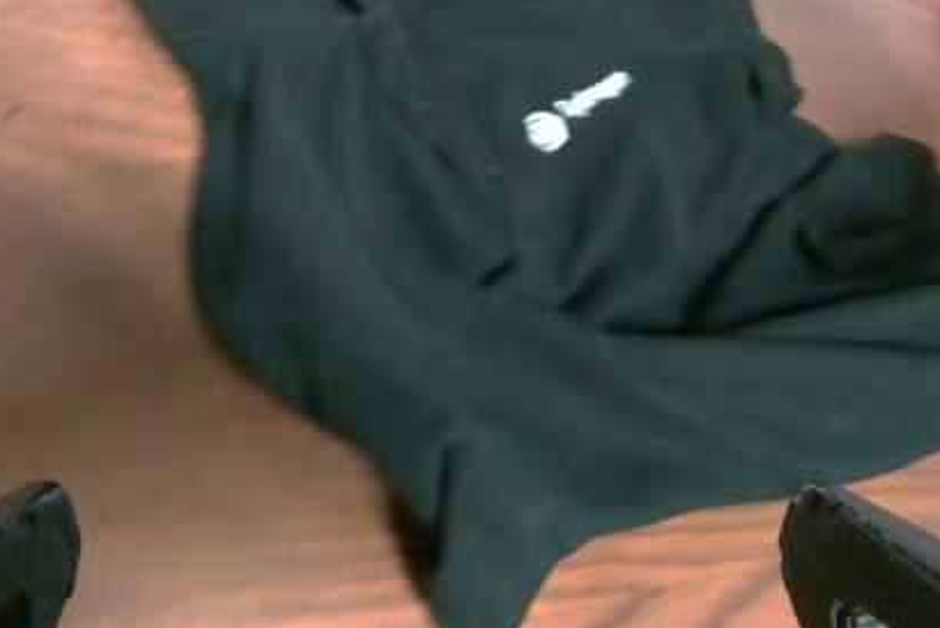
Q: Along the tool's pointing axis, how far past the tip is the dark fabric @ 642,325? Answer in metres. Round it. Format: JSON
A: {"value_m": 0.24}
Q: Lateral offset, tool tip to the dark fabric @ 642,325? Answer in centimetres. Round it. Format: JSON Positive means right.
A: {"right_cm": 10}
